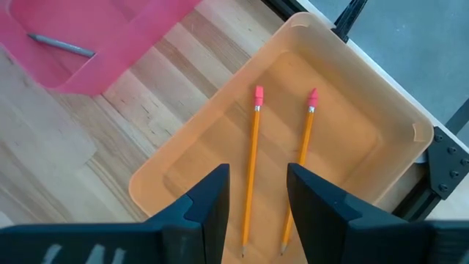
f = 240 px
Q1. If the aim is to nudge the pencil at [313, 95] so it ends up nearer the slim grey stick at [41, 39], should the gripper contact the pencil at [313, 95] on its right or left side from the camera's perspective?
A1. right

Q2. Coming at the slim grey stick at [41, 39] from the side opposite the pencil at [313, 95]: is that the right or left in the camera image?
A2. left

